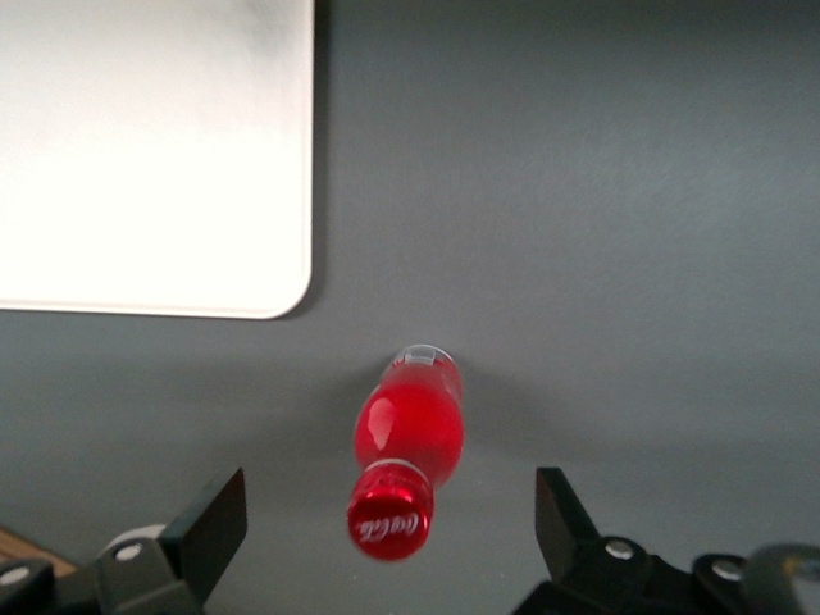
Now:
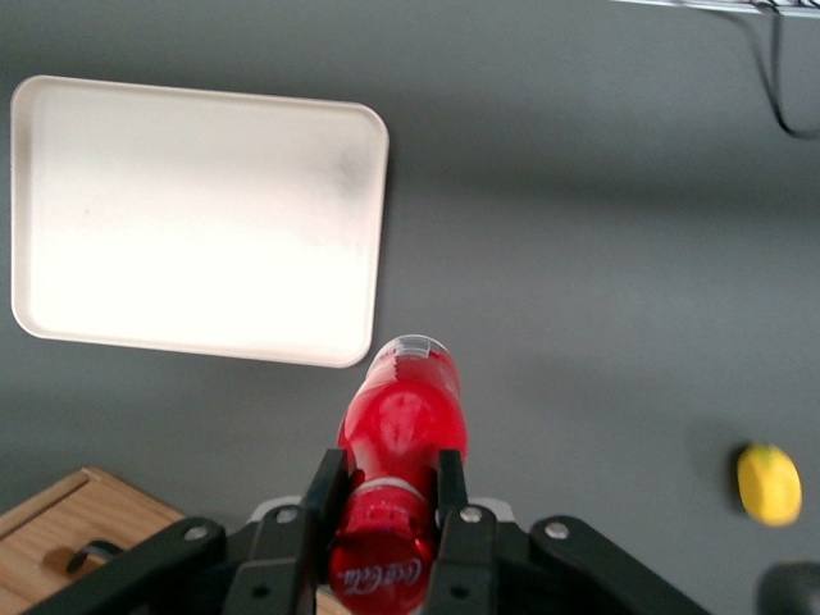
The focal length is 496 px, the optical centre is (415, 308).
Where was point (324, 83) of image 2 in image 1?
out of view
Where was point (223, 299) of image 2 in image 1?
[86, 223]
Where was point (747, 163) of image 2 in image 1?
out of view
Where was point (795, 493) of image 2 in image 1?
out of view
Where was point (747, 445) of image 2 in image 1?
out of view
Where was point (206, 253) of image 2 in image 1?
[57, 154]
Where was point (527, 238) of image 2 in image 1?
[545, 96]
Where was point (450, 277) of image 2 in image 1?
[428, 166]
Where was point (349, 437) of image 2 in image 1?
moved
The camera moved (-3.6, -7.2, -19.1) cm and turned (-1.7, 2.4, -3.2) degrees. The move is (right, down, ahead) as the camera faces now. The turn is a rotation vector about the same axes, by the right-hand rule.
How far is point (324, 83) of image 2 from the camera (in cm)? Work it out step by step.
In image 1: out of view, so can't triangulate
Estimated depth ≈ 49.8 cm
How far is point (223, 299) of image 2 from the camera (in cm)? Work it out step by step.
In image 1: (86, 223)
Lens distortion: small
With the camera's turn undone = (86, 223) rotated by (1.7, -2.4, 3.2) degrees = (59, 186)
Parallax in x = 59 - 223 = -164 px
Pixels from centre = 59 - 415 = -356 px
Depth = (focal length × move right - pixels from centre × move ahead) / parallax = (496 × (-3.6) - (-356) × (-19.1)) / (-164) = (-1785.6 - 6799.6) / (-164) = -8585.2 / (-164) = 52.3 cm
